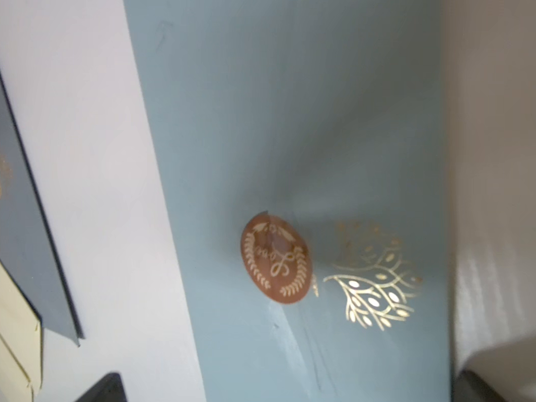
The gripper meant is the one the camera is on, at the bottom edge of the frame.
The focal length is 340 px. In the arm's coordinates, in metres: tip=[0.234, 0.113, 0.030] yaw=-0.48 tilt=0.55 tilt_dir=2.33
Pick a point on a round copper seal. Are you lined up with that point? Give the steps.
Round copper seal: pixel (274, 259)
Where the gripper would land: (326, 338)
Offset right in the image: about -0.021 m
Offset up in the image: about 0.023 m
Image right, in the arm's axes = (cos(yaw), sin(yaw)) = (cos(-0.48), sin(-0.48)) = (0.887, -0.462)
Image up, in the arm's axes = (-sin(yaw), cos(yaw)) = (0.462, 0.887)
Move = offset right * image right + offset up * image up = -0.021 * (0.887, -0.462) + 0.023 * (0.462, 0.887) = (-0.008, 0.030) m
Goal = tip + move = (0.234, 0.113) + (-0.008, 0.030) = (0.226, 0.143) m
Length of the move = sqrt((-0.008)^2 + 0.030^2) = 0.031 m
Lined up (within 0.02 m)? 0.031 >= 0.02, so no
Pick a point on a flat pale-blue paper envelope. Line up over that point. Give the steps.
Flat pale-blue paper envelope: pixel (290, 87)
Where the gripper would land: (326, 338)
Offset right in the image: about -0.014 m
Offset up in the image: about 0.077 m
Image right, in the arm's axes = (cos(yaw), sin(yaw)) = (cos(-0.48), sin(-0.48)) = (0.887, -0.462)
Image up, in the arm's axes = (-sin(yaw), cos(yaw)) = (0.462, 0.887)
Move = offset right * image right + offset up * image up = -0.014 * (0.887, -0.462) + 0.077 * (0.462, 0.887) = (0.023, 0.075) m
Goal = tip + move = (0.234, 0.113) + (0.023, 0.075) = (0.257, 0.188) m
Length of the move = sqrt(0.023^2 + 0.075^2) = 0.078 m
Lined up to begin with (within 0.02 m)? 0.078 >= 0.02, so no
